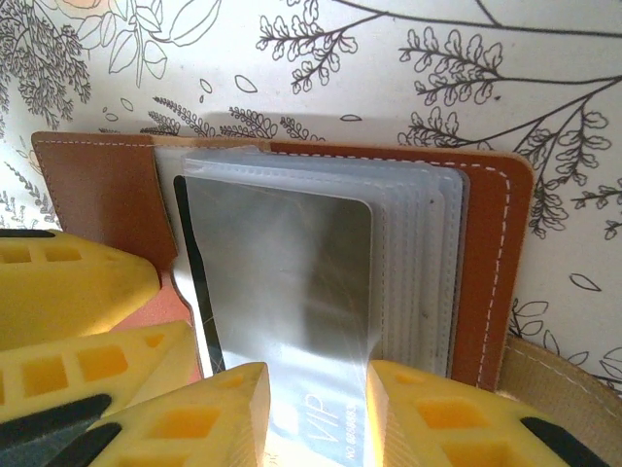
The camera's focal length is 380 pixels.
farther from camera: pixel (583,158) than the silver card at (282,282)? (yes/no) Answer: No
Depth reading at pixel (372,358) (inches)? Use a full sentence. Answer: Along the camera's viewing axis, pixel (372,358) is 3.5 inches out.
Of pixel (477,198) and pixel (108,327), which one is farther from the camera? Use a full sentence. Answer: Of pixel (108,327) and pixel (477,198), the more distant from the viewpoint is pixel (108,327).
